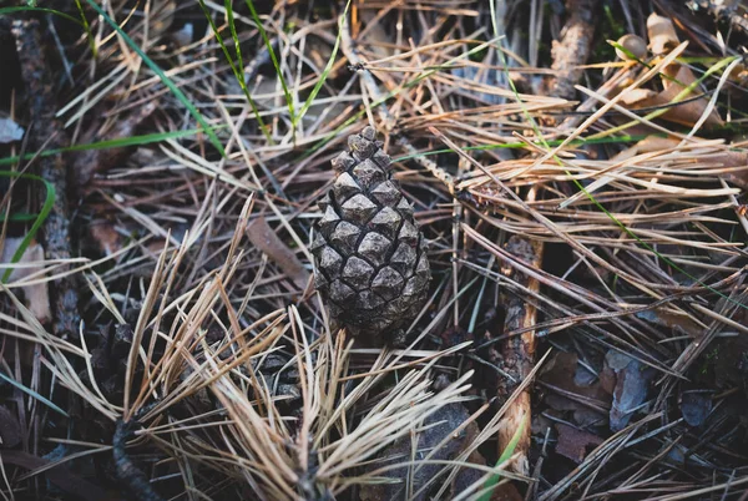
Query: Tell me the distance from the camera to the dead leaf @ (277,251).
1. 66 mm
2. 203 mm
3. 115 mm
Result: 2. 203 mm
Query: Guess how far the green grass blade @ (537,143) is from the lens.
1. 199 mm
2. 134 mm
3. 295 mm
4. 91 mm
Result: 1. 199 mm
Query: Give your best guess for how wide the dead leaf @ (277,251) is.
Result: 5 mm.
